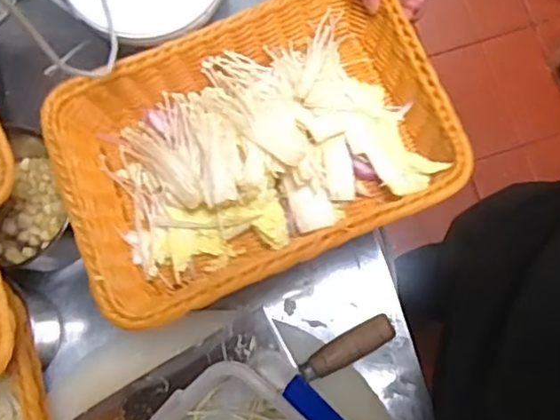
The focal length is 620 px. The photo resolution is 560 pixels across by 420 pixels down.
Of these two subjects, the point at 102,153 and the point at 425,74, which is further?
the point at 102,153

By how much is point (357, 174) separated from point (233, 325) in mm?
214

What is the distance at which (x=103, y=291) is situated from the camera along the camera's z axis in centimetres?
55.1

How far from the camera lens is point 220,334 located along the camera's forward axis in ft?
2.19

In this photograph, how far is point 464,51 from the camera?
1621mm

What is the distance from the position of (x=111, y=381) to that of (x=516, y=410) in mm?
445

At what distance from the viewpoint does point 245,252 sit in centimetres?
58.8

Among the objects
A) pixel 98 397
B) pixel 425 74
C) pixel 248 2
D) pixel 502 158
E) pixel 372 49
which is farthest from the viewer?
pixel 502 158

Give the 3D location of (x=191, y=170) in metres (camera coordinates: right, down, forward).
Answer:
(-0.079, -0.036, 0.585)

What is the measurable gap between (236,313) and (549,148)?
47.15 inches

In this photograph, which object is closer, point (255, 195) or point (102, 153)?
point (255, 195)

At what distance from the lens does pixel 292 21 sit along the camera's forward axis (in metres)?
0.61

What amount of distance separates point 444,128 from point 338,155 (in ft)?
0.32

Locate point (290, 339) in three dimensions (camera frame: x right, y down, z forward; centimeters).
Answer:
(1.4, 13.8, 66.4)

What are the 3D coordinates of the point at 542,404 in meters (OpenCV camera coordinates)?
(0.166, 0.122, 0.376)

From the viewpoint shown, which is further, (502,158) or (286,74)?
(502,158)

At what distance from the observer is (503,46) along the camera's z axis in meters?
1.62

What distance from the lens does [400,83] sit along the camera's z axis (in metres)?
0.58

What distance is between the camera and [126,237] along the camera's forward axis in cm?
60.5

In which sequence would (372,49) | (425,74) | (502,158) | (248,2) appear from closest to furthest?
(425,74), (372,49), (248,2), (502,158)

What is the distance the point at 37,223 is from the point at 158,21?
29.3cm

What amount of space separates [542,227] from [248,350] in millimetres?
331

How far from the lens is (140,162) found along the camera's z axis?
0.62 meters
